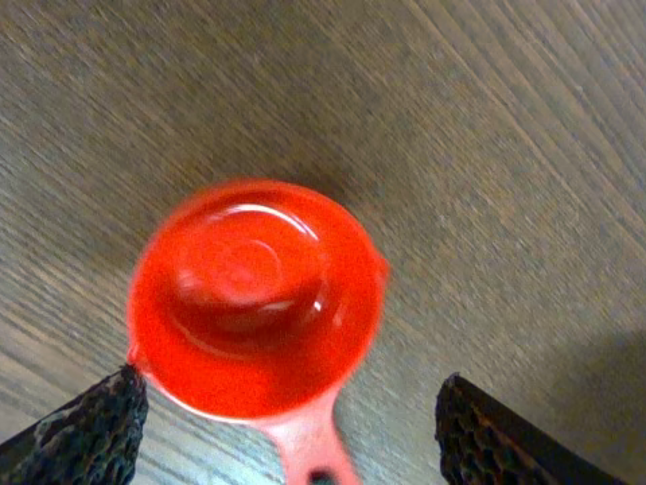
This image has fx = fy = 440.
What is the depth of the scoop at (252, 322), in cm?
11.7
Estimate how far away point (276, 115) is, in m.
0.127
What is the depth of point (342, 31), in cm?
12.9
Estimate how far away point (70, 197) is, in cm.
11.7
